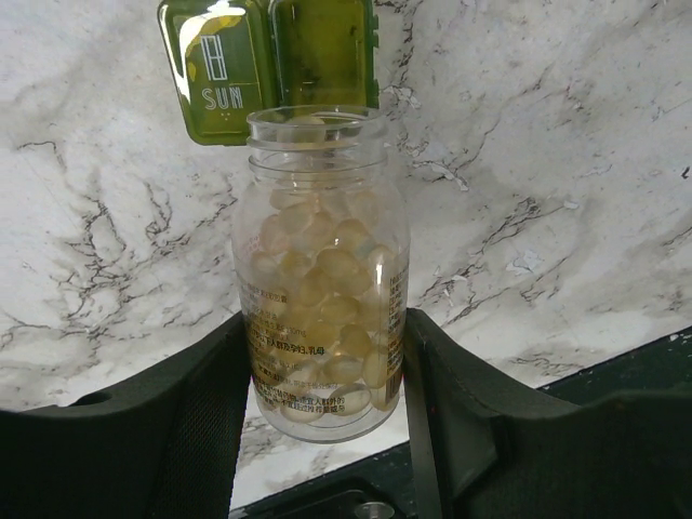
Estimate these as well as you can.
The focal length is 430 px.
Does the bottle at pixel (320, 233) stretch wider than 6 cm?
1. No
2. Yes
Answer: 1.
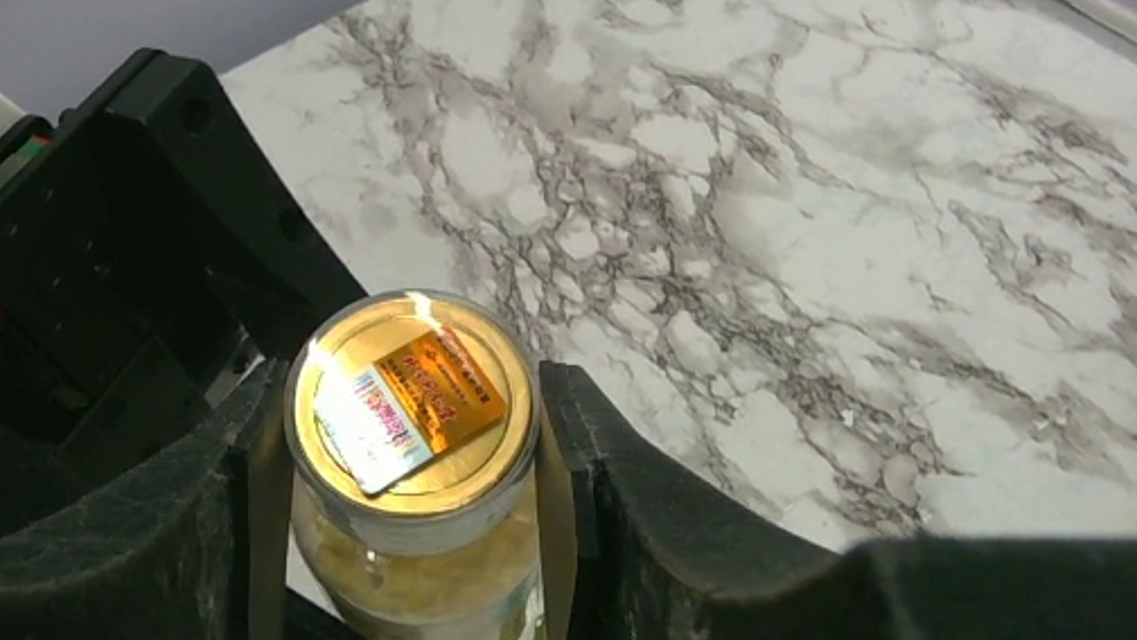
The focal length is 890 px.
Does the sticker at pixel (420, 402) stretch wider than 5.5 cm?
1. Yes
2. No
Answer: 2.
